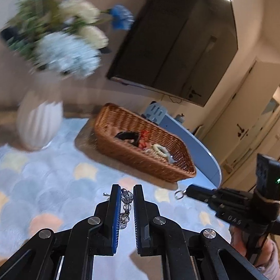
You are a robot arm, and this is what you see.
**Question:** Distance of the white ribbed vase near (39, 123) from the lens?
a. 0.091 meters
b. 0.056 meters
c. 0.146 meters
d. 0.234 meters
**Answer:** d

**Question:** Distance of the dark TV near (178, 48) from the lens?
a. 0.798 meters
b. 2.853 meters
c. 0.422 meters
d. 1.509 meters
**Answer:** c

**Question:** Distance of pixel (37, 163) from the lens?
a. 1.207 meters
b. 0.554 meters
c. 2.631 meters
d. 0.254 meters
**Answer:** d

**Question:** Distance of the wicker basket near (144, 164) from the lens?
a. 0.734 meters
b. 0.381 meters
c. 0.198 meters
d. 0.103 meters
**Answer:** b

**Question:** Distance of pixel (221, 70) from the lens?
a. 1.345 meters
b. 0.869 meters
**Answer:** b

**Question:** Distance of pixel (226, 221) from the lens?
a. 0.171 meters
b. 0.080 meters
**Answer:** a

